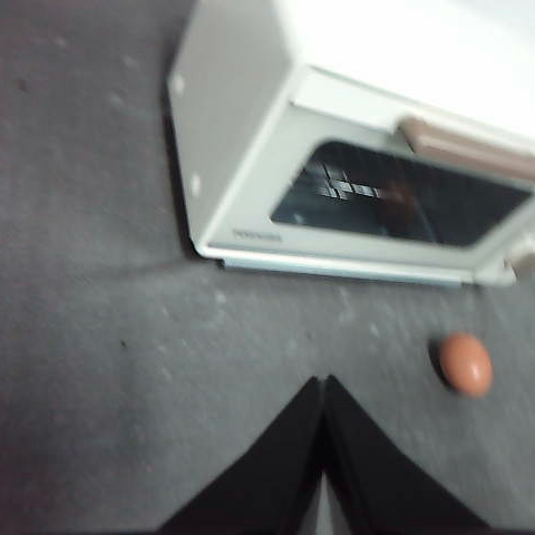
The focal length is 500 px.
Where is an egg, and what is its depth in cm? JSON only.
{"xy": [466, 365], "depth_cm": 45.8}
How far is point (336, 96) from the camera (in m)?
0.288
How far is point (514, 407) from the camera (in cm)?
49.9
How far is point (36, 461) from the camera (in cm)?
27.6
